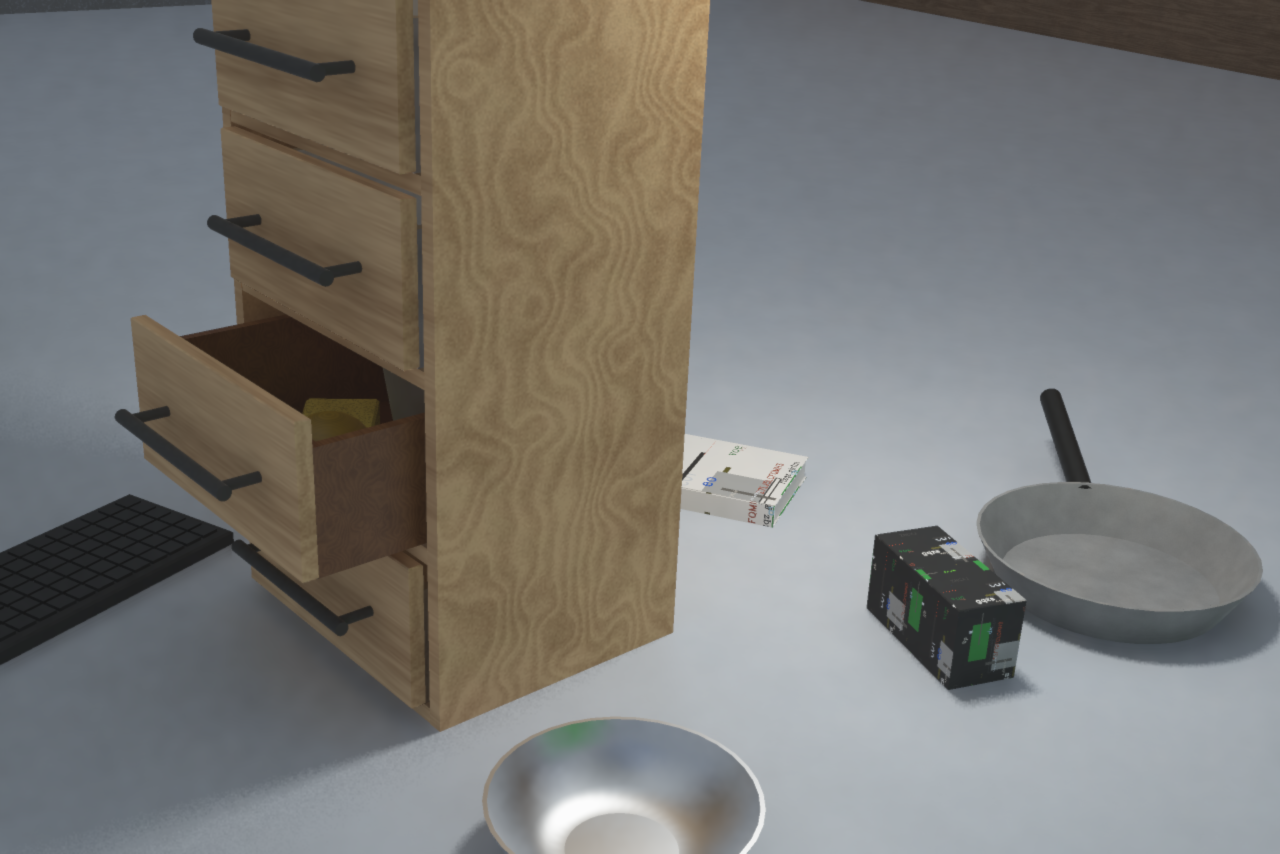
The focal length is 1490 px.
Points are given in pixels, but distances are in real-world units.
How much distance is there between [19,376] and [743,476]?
82.5 cm

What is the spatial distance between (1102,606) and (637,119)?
0.547 m

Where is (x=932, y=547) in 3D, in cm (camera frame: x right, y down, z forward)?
(23.8, 9.8, 121.6)

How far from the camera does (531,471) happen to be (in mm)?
1050

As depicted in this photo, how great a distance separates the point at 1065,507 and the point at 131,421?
0.839 meters

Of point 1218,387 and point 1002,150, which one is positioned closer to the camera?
point 1218,387

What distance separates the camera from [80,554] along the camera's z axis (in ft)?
4.126

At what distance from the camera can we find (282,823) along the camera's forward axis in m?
0.974

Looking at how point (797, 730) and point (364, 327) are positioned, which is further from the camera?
point (797, 730)

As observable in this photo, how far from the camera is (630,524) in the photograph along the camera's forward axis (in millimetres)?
1137

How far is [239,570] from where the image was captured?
127.8 cm

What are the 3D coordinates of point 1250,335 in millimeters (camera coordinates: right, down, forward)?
(803, -120, 1963)

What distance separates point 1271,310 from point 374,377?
4.514 feet

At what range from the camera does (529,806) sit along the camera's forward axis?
38.38 inches

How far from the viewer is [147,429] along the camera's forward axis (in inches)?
40.75

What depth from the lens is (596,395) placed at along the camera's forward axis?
106.8cm

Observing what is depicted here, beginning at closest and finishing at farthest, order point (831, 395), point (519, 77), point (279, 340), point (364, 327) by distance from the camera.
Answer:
1. point (519, 77)
2. point (364, 327)
3. point (279, 340)
4. point (831, 395)
